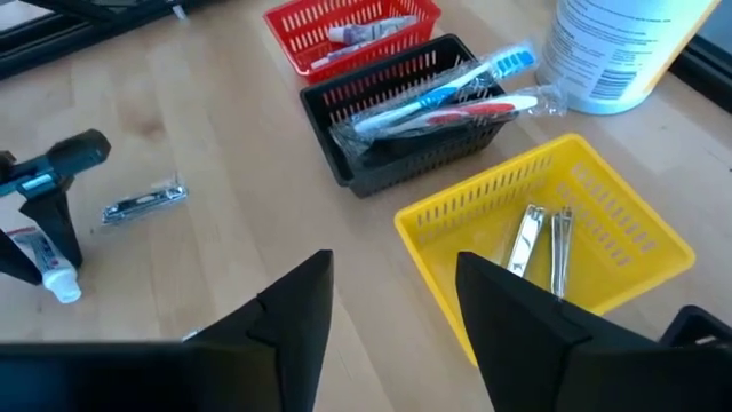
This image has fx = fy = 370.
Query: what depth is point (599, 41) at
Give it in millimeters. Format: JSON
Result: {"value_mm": 290}
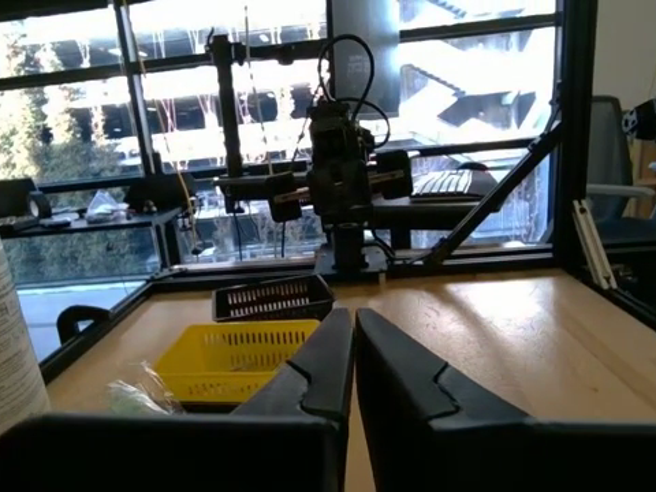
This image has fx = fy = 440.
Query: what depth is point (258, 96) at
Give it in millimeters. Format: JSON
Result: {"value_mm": 2552}
